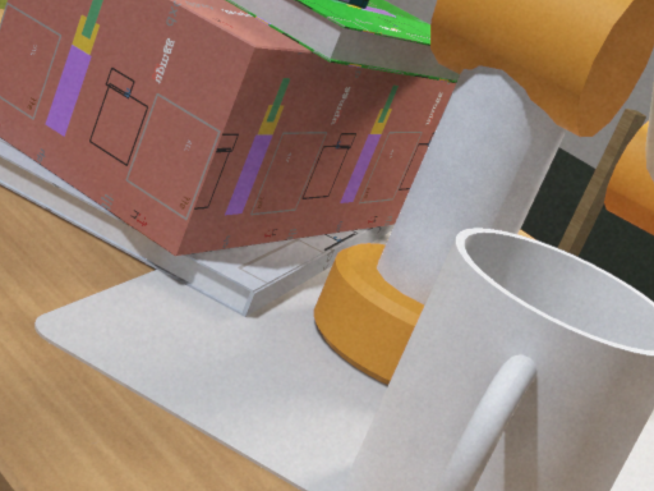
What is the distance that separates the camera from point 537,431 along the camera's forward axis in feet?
1.19

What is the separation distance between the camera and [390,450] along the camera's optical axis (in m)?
0.39

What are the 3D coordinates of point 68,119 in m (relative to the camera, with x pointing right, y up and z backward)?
(-0.117, 0.057, -0.541)

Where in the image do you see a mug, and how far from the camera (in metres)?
[553,420], 0.362 metres

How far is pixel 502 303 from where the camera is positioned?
14.20 inches

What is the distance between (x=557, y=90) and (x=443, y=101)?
0.610 feet

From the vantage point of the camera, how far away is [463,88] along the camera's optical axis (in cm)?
49.8

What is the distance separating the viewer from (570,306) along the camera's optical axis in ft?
1.42

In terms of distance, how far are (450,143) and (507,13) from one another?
0.06m

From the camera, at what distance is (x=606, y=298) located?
1.397 ft

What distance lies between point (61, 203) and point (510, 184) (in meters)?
0.20

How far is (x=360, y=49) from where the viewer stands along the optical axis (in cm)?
52.6

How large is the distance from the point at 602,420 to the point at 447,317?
0.06 meters

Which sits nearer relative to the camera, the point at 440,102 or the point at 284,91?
the point at 284,91

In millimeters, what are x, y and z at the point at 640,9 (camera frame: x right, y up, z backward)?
(125, 94, -468)

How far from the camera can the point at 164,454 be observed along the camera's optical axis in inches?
15.65
